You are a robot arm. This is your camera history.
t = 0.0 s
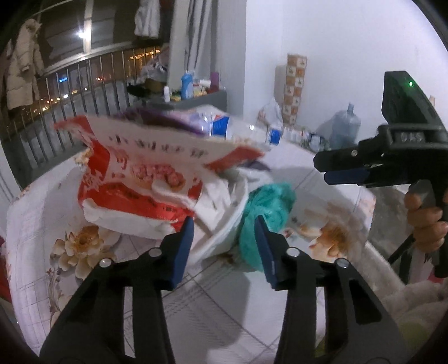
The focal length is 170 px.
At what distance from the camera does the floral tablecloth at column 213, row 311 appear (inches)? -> The distance between the lens and the floral tablecloth at column 213, row 311 is 4.7 inches.
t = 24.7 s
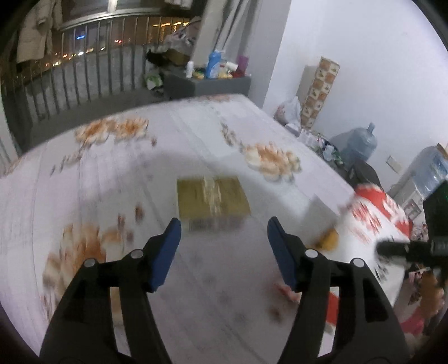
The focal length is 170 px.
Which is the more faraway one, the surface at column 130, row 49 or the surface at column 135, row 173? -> In this photo, of the surface at column 130, row 49 and the surface at column 135, row 173, the more distant one is the surface at column 130, row 49.
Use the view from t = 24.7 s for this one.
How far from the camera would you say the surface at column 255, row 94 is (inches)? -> The surface at column 255, row 94 sits 52.1 inches from the camera.
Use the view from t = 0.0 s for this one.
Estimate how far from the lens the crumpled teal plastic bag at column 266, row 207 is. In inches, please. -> The crumpled teal plastic bag at column 266, row 207 is at a depth of 6.4 inches.
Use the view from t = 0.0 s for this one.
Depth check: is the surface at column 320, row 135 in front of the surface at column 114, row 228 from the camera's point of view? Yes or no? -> no
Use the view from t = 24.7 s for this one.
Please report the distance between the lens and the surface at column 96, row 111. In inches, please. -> Measured from the camera, the surface at column 96, row 111 is 50.8 inches away.
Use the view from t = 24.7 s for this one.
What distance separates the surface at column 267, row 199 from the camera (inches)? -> The estimated depth of the surface at column 267, row 199 from the camera is 9.0 inches.
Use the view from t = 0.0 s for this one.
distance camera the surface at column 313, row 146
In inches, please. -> Relative to the camera, the surface at column 313, row 146 sits at a depth of 52.7 inches.
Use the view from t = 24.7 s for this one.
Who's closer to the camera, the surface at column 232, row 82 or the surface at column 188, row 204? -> The nearer to the camera, of the surface at column 232, row 82 and the surface at column 188, row 204, is the surface at column 188, row 204.
